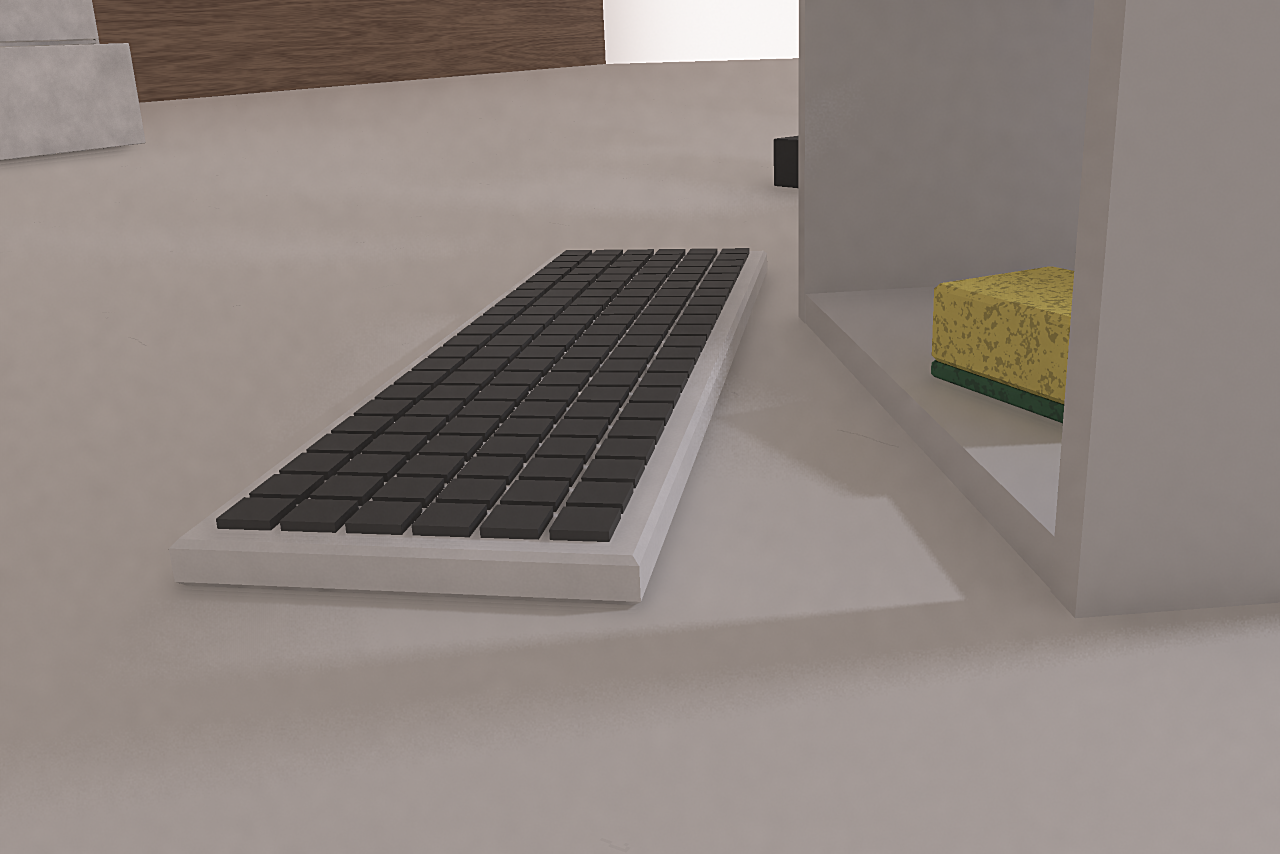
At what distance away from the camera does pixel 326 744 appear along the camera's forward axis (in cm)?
24.9

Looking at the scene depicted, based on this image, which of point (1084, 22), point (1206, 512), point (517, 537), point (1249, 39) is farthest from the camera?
point (1084, 22)

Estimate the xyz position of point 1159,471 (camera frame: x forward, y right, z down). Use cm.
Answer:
(27.6, 12.2, 1.0)

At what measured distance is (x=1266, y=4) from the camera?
24.4cm

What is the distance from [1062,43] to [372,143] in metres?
1.38

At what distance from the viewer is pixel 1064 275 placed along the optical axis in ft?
1.40

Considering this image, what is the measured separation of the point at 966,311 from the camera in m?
0.41

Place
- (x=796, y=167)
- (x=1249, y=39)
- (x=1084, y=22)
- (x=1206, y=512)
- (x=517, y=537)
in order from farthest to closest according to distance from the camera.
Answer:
1. (x=796, y=167)
2. (x=1084, y=22)
3. (x=517, y=537)
4. (x=1206, y=512)
5. (x=1249, y=39)

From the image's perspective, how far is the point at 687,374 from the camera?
445 mm

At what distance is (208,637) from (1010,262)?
0.43 m

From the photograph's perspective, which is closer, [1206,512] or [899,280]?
[1206,512]

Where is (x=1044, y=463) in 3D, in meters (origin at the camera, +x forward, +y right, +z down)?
(0.346, 0.119, 0.011)

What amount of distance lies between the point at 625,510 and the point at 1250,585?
15.9 cm

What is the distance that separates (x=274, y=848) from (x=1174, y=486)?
212 mm

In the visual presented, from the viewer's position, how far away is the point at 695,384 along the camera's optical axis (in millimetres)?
441

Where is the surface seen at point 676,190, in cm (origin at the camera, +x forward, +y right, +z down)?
(109.2, 3.4, -21.9)

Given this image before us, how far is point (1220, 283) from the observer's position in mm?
263

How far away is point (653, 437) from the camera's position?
1.238 feet

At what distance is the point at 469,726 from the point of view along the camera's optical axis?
9.95 inches

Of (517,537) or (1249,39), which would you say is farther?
(517,537)

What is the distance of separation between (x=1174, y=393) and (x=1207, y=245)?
0.112 feet

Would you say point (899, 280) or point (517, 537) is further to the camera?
point (899, 280)

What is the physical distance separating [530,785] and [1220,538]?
0.572 feet
